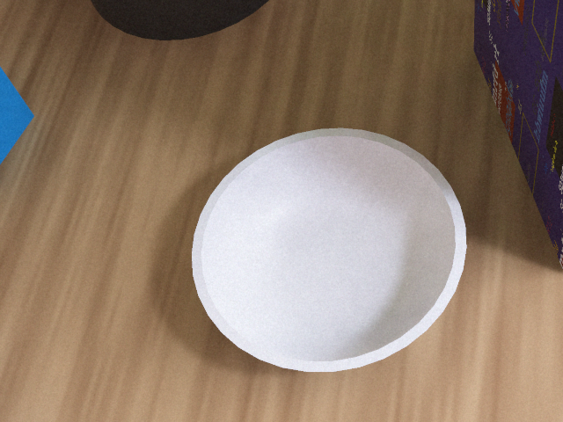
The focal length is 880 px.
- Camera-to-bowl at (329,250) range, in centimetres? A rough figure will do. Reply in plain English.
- Roughly 27 cm from the viewpoint.
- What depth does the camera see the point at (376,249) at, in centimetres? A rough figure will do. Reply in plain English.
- The point at (376,249) sits about 27 cm away.
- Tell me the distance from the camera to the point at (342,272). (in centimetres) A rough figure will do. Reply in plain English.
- Approximately 27 cm.
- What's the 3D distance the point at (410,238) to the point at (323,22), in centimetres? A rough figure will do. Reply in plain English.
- I get 10 cm.
